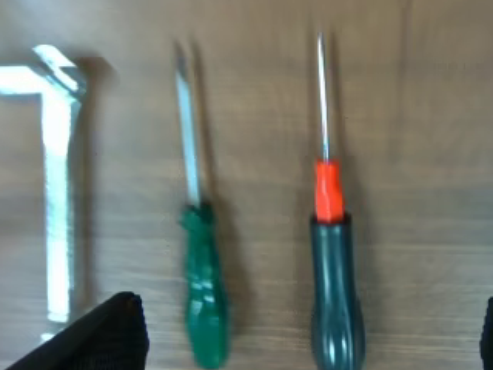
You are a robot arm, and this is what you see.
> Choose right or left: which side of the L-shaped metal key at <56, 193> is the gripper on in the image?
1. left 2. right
2
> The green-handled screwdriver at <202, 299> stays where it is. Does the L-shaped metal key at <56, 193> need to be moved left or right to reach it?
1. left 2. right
2
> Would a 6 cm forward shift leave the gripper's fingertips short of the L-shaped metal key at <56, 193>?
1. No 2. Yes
2
